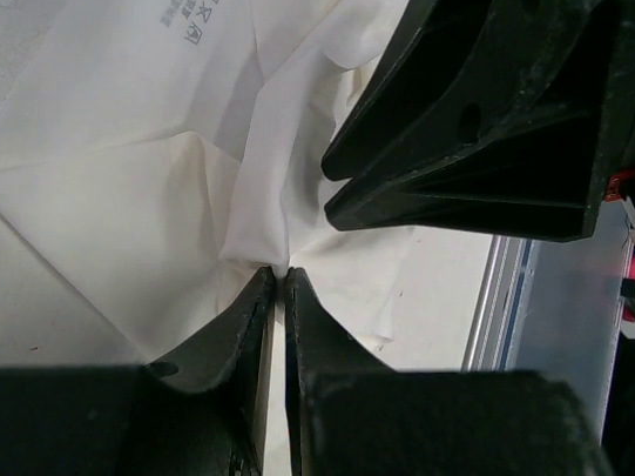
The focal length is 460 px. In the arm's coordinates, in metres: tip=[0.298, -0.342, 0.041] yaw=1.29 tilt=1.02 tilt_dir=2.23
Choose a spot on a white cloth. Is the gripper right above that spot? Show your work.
White cloth: pixel (150, 153)
Going straight down, the gripper lands at: (241, 262)
Gap right in the image ≈ -0.032 m
Gap up in the image ≈ 0.038 m
Image right, in the arm's axes = (cos(yaw), sin(yaw)) = (cos(1.29), sin(1.29)) = (0.277, 0.961)
Image up, in the arm's axes = (-sin(yaw), cos(yaw)) = (-0.961, 0.277)
Move = gap right · image right + gap up · image up = -0.032 · (0.277, 0.961) + 0.038 · (-0.961, 0.277) = (-0.045, -0.020) m
New position = tip + move = (0.298, -0.342) + (-0.045, -0.020) = (0.253, -0.362) m
Distance to move = √((-0.045)² + (-0.020)²) = 0.049 m
Lined up (within 0.02 m)? 0.049 ≥ 0.02, so no
